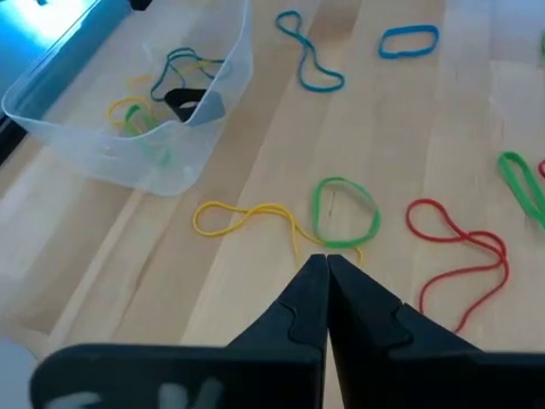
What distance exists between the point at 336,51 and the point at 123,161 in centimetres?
24.5

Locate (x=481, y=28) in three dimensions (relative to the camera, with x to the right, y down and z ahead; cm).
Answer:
(21.9, -18.4, 37.8)

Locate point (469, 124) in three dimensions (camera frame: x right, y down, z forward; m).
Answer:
(0.171, -0.069, 0.314)

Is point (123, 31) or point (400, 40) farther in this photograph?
point (123, 31)

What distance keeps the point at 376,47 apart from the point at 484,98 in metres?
0.12

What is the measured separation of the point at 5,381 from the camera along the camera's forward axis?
8.43 inches

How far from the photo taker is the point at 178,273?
272 mm

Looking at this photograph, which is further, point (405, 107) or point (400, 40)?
point (400, 40)

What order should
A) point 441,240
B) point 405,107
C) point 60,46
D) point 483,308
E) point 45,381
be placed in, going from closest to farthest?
point 45,381 → point 483,308 → point 441,240 → point 405,107 → point 60,46

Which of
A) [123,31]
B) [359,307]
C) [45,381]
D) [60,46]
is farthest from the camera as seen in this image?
[123,31]

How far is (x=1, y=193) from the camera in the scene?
333 millimetres

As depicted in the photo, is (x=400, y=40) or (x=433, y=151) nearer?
(x=433, y=151)

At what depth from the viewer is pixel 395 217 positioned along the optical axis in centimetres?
27.5

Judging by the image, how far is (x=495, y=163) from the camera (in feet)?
0.95

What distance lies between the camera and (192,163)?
0.30 meters

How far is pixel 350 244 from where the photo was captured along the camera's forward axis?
10.50 inches

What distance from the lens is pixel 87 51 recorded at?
42.7 cm

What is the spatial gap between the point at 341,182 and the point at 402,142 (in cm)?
6.7

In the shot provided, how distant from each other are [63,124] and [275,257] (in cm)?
26.3

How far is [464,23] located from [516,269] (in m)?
0.28

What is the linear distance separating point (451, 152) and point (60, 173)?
1.125ft

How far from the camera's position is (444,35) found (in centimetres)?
37.8

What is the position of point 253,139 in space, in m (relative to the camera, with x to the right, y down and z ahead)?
(-0.017, -0.059, 0.333)
